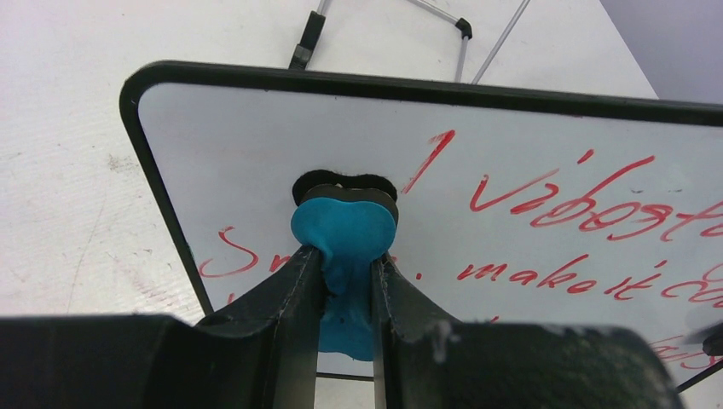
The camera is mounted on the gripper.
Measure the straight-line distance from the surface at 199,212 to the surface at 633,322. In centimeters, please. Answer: About 22.3 centimeters.
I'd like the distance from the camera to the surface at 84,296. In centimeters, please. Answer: About 23.6 centimeters.
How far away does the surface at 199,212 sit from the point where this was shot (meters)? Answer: It's roughly 0.149 meters from the lens.
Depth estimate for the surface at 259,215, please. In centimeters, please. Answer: That's 14.9 centimeters.
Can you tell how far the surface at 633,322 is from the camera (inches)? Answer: The camera is 7.6 inches from the surface at 633,322.
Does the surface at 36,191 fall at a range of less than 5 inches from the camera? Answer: no
